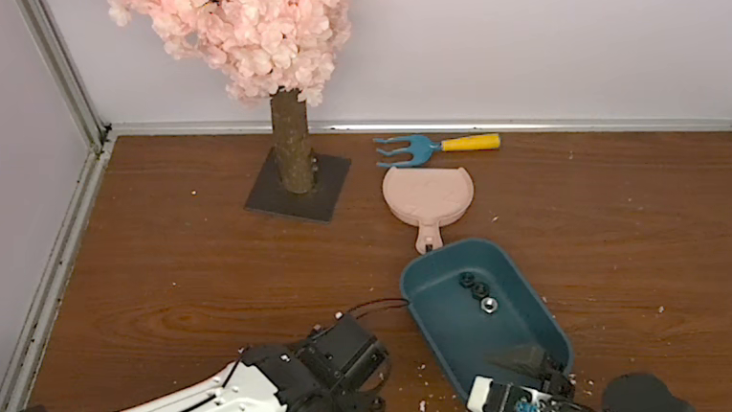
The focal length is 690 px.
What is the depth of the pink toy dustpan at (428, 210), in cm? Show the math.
Opposite edges: (388, 210), (468, 210)
Physical span ≈ 13.0 cm
Apparent span = 468 - 388 = 80 px
Depth = focal length * physical span / apparent span = 690 * 13.0 / 80 = 112.1 cm
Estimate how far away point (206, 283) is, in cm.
104.7
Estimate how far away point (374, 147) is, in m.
1.199
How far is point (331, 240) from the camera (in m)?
1.092
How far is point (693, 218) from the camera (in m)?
1.108
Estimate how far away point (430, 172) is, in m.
1.171
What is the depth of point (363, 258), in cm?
107.2
